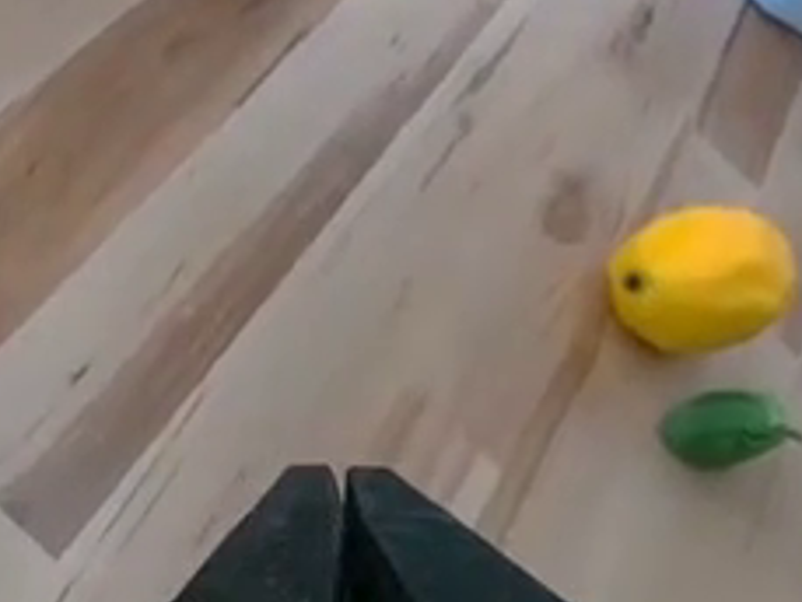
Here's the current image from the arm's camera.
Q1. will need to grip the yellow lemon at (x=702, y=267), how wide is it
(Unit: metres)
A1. 0.06 metres

